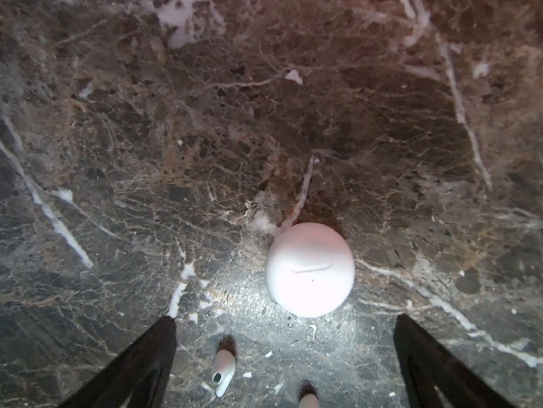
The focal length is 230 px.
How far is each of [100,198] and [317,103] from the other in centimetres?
13.2

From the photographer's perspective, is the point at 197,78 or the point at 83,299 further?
the point at 83,299

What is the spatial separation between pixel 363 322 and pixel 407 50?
15.1 centimetres

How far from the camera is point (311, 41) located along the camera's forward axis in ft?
0.380

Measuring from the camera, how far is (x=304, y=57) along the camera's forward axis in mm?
118

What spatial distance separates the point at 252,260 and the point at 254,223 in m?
0.022

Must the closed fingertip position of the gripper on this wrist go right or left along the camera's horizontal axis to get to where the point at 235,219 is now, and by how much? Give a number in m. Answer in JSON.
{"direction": "left", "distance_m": 0.025}

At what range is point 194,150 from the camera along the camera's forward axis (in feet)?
0.423

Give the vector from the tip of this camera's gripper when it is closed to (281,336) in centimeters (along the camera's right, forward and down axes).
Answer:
(0.3, 5.5, 3.2)

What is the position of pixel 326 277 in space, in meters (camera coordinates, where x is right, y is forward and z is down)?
(0.029, 0.120, 0.036)

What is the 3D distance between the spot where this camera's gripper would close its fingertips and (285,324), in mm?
59

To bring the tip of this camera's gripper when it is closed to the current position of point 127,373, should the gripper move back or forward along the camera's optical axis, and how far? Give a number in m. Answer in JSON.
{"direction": "back", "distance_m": 0.022}

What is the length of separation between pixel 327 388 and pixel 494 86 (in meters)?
0.200

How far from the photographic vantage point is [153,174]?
0.433ft

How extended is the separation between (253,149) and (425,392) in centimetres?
12.1

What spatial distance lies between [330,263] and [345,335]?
0.206 feet

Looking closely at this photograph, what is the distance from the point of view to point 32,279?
5.77 inches

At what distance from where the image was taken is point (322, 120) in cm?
12.4

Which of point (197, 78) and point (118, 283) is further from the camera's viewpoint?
point (118, 283)

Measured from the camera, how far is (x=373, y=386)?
0.157 m

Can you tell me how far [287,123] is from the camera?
0.408ft

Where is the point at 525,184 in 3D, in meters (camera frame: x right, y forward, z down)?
(0.150, 0.127, -0.011)

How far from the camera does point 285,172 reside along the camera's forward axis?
0.426 feet

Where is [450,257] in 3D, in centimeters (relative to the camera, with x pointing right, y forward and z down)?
(11.1, 13.7, 3.1)
